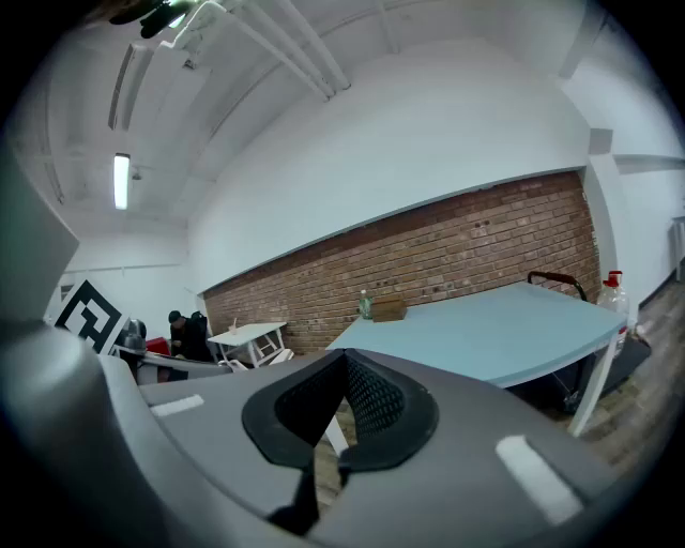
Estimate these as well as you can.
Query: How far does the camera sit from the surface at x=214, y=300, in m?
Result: Around 2.459 meters.
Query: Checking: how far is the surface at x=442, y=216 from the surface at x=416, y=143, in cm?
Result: Approximately 52.3 centimeters.
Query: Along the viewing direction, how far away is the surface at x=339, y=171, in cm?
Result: I'd say 110.7 centimeters.
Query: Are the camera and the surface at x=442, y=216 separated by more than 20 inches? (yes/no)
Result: Yes.
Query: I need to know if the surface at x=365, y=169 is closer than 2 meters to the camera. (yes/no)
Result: Yes.
